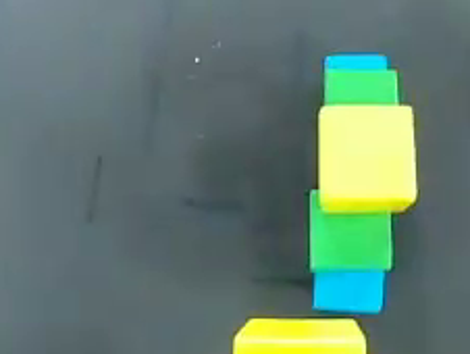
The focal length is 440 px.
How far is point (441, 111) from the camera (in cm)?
22.8
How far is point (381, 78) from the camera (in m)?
0.17
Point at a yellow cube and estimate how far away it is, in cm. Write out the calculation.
Location: (369, 157)
Opposite edges: (368, 105), (368, 211)
Span in the image = 211 - 105 = 106 px
Actual span ≈ 3.4 cm
Depth = focal length × actual span / span in the image = 440 × 3.4 / 106 = 14.1 cm
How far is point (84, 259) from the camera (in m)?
0.23
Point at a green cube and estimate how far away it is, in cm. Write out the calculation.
Location: (346, 240)
Opposite edges: (310, 232), (389, 232)
Span in the image = 389 - 310 = 79 px
Actual span ≈ 2.9 cm
Depth = focal length × actual span / span in the image = 440 × 2.9 / 79 = 16.2 cm
